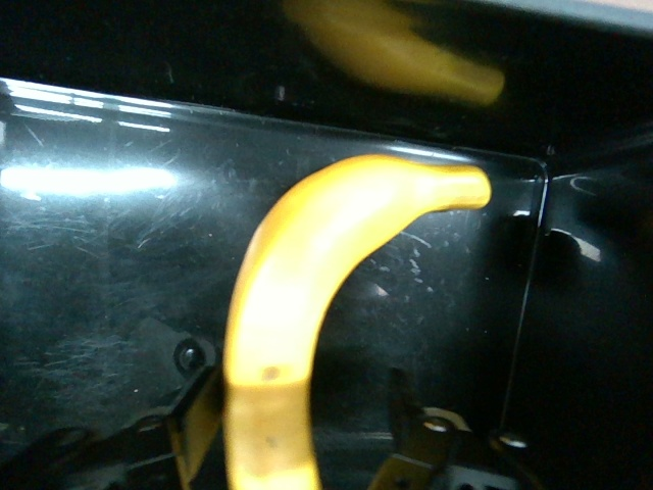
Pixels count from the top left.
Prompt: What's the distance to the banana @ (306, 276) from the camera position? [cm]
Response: Around 14.1 cm.

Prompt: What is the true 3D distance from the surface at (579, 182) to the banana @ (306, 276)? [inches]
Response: Estimated: 4.7 in.

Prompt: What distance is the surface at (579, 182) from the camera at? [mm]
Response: I'd estimate 163 mm.

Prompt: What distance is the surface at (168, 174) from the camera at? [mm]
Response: Maybe 169 mm.

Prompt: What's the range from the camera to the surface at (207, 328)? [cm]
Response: That's 17.7 cm.

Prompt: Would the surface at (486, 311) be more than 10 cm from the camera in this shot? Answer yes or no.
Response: yes

